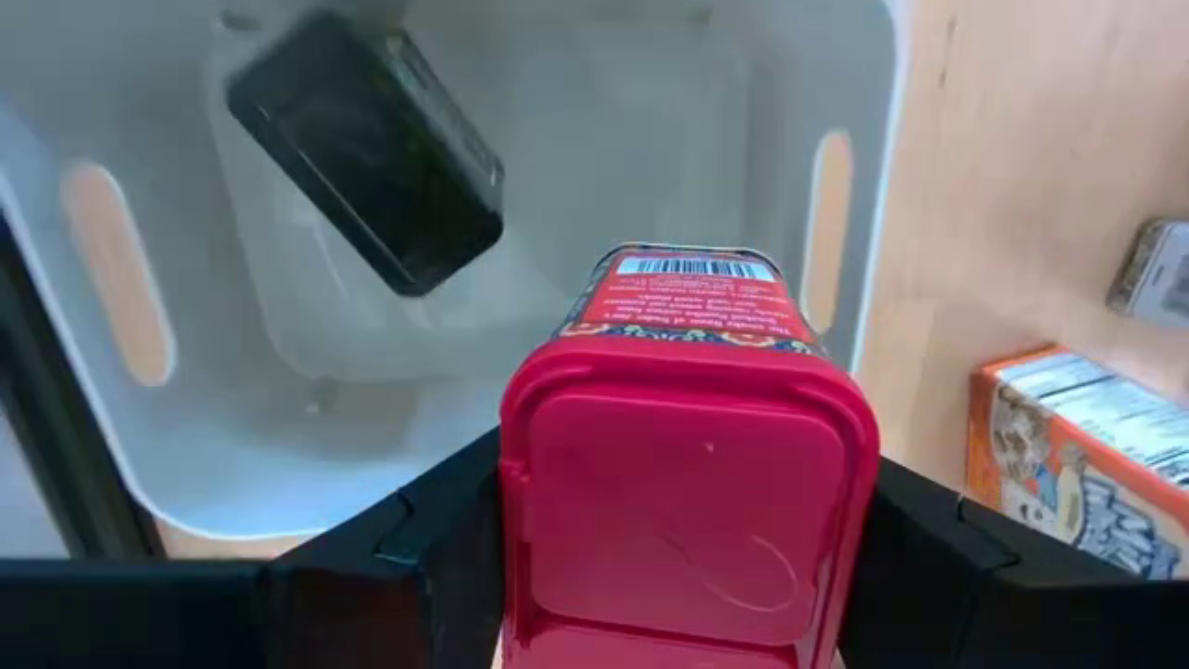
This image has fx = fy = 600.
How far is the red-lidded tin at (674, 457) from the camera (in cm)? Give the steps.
True size ≈ 4.6 cm
Opposite edges: (502, 457), (877, 457)
Size in the image = 877 - 502 = 375 px
Depth = focal length · true size / size in the image = 600 · 4.6 / 375 = 7.4 cm
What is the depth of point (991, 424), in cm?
26.9
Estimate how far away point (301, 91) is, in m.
0.132
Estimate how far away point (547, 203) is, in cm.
21.7
